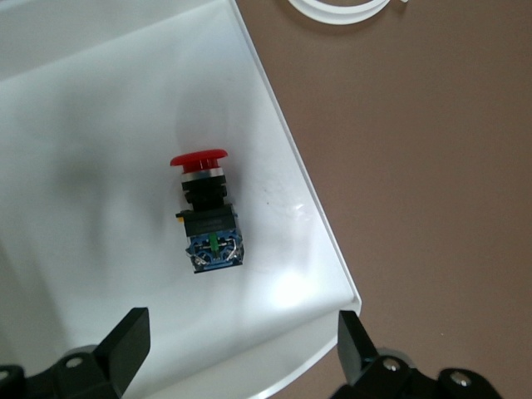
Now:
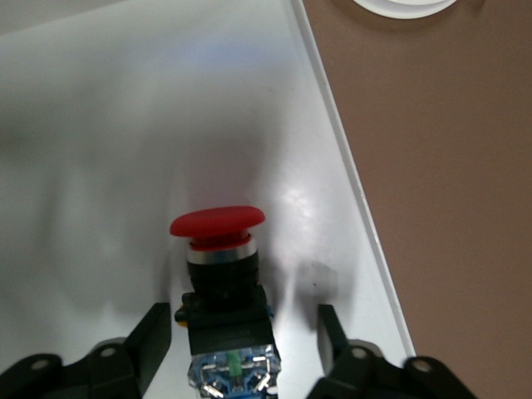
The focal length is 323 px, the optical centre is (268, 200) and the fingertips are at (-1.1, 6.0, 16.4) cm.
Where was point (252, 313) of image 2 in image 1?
[222, 210]
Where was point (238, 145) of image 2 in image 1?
[212, 115]
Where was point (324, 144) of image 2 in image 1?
[267, 111]
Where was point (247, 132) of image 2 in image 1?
[216, 107]
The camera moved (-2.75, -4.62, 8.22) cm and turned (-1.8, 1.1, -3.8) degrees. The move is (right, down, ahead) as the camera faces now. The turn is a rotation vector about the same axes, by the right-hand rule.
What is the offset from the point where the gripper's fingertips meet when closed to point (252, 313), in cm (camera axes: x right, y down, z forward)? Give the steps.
In image 1: (222, 210)
Lens distortion: small
Without the rotation = (222, 210) rotated by (1.8, -1.1, 3.8) degrees = (215, 197)
Parallax in y = 197 - 313 = -116 px
Pixels from centre = 197 - 200 = -3 px
Depth = (focal length × move down - pixels from centre × move ahead) / parallax = (323 × (-4.62) - (-3) × 8.22) / (-116) = (-1492.26 - (-24.66)) / (-116) = -1467.6 / (-116) = 12.7 cm
Right of the camera = (x - centre x) × depth / focal length = (252 - 268) × 12.7 / 323 = -0.6 cm
Down from the camera = (y - centre y) × depth / focal length = (313 - 200) × 12.7 / 323 = 4.4 cm
Offset = (right, down, depth) - fingertips = (-0.6, 4.4, 12.7) - (-1.1, 6.0, 16.4) = (0.5, -1.6, -3.7) cm
Would the fingertips close on that exact spot? no
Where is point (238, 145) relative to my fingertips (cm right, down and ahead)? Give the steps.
In image 1: (212, 115)
Lens distortion: small
Without the rotation = (212, 115) rotated by (1.8, -1.1, 3.8) degrees = (211, 100)
Parallax in y = 100 - 145 = -45 px
Pixels from centre = 100 - 200 = -100 px
Depth = (focal length × move down - pixels from centre × move ahead) / parallax = (323 × (-4.62) - (-100) × 8.22) / (-45) = (-1492.26 - (-822)) / (-45) = -670.26 / (-45) = 14.9 cm
Right of the camera = (x - centre x) × depth / focal length = (238 - 268) × 14.9 / 323 = -1.4 cm
Down from the camera = (y - centre y) × depth / focal length = (145 - 200) × 14.9 / 323 = -2.5 cm
Offset = (right, down, depth) - fingertips = (-1.4, -2.5, 14.9) - (-1.1, 6.0, 16.4) = (-0.3, -8.5, -1.5) cm
Would the fingertips close on that exact spot? no
